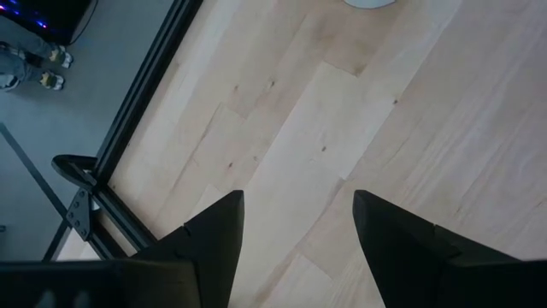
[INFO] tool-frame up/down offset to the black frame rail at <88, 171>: down 11.2 cm
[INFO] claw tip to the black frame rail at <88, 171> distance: 43.9 cm
